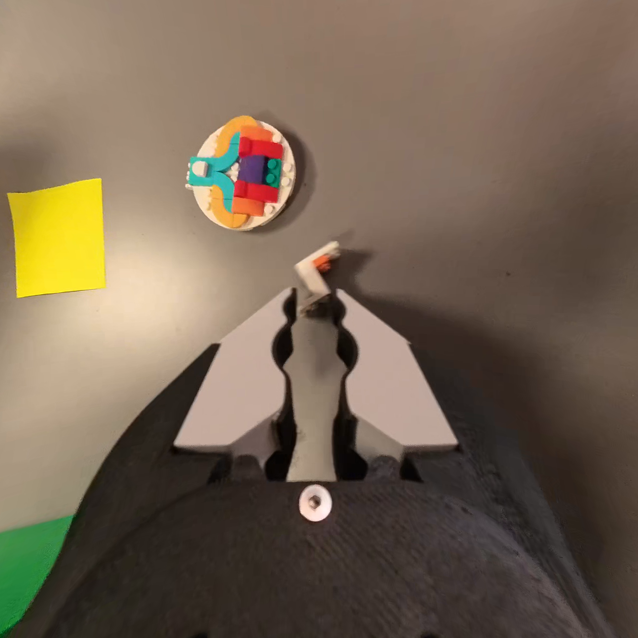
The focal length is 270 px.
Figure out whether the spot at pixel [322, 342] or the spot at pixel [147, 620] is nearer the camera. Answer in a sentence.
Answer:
That's the spot at pixel [147, 620].
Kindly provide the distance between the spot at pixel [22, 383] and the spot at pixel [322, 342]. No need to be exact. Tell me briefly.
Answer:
Around 23 cm.
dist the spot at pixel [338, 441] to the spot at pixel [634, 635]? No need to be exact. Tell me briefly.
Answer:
Roughly 16 cm in a straight line.
